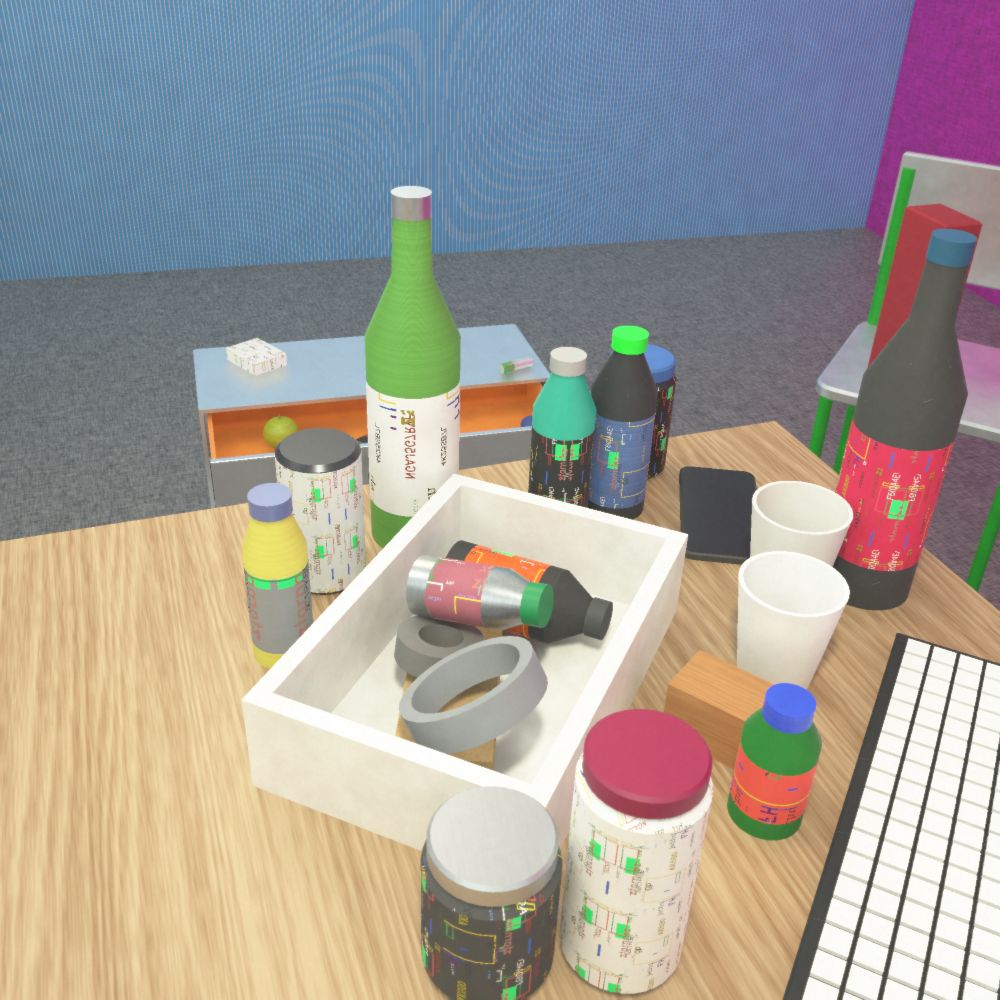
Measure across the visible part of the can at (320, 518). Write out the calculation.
Actual span ≈ 13.3 cm
Endpoints: (317, 428), (323, 594)
Span in the image = √((323 - 317)² + (594 - 428)²) = 166 px
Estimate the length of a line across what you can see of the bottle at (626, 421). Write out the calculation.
Actual span ≈ 5.0 cm
Endpoints: (596, 418), (653, 425)
Span in the image = √((653 - 596)² + (425 - 418)²) = 57 px
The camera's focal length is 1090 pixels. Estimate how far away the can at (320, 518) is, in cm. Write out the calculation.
Distance = focal length · actual span / span in the image = 1090 · 13.3 / 166 = 87.3 cm
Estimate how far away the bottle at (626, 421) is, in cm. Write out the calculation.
Distance = focal length · actual span / span in the image = 1090 · 5.0 / 57 = 95.6 cm
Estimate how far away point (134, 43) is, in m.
3.499
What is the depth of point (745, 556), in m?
0.930
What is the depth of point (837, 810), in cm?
70.6
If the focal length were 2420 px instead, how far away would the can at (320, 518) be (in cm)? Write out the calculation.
Distance = focal length · actual span / span in the image = 2420 · 13.3 / 166 = 193.9 cm
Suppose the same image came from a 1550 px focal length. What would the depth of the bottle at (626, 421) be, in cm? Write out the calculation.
Distance = focal length · actual span / span in the image = 1550 · 5.0 / 57 = 136.0 cm
